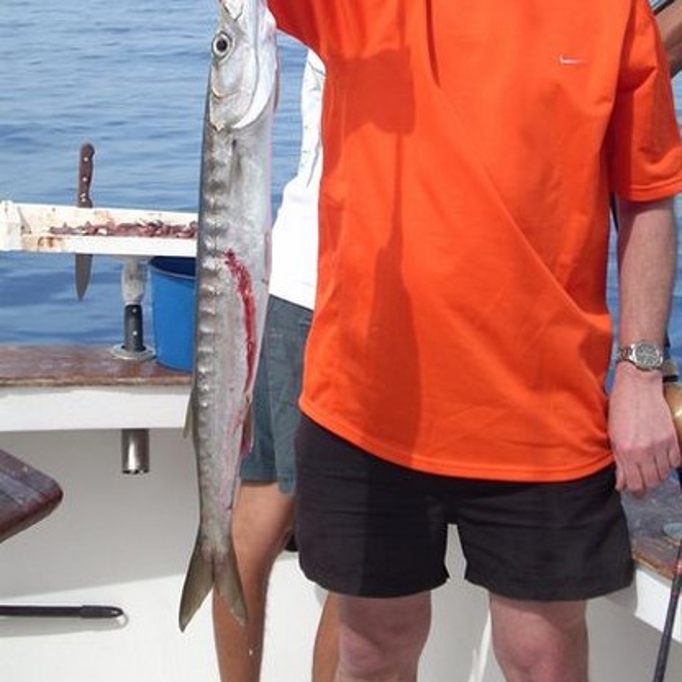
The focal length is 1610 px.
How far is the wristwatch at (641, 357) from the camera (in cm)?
213.0
